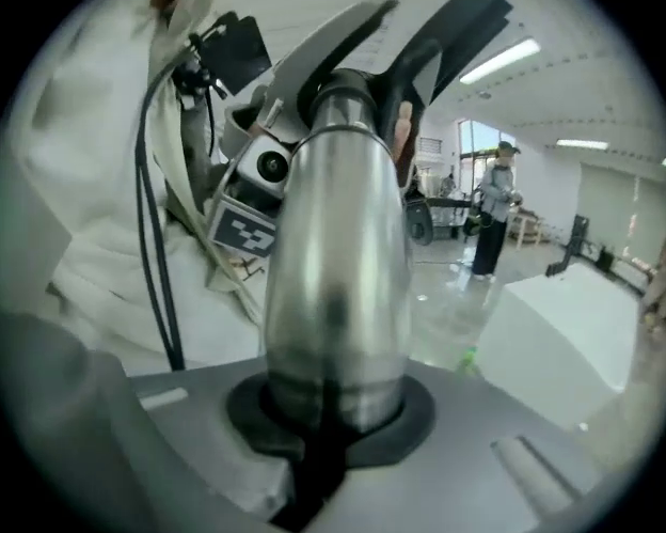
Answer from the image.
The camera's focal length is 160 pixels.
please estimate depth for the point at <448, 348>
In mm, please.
approximately 872 millimeters
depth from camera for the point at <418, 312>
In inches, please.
approximately 48.7 inches
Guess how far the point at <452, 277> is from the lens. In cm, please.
approximately 163.9 centimeters
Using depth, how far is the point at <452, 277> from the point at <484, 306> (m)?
approximately 0.559 meters
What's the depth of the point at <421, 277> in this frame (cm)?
approximately 172.1 centimeters
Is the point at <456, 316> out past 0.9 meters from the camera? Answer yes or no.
yes
